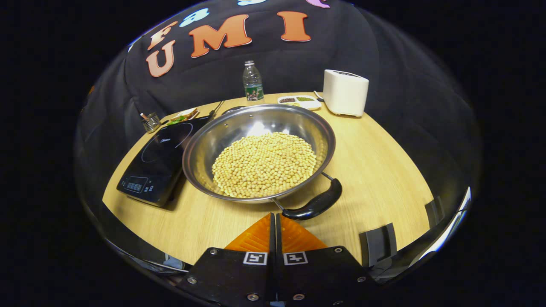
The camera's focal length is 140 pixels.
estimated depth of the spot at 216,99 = 687 millimeters.
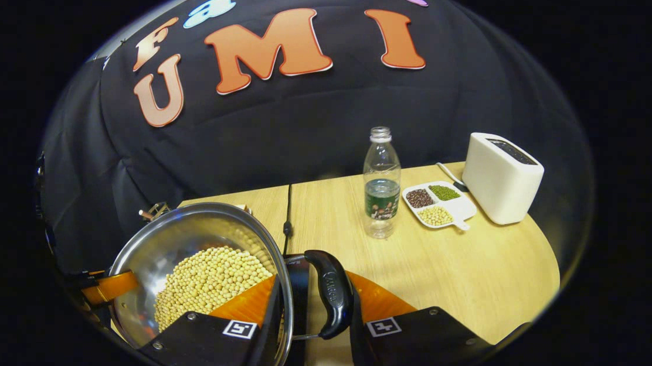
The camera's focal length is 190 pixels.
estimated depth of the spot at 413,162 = 615 millimeters.
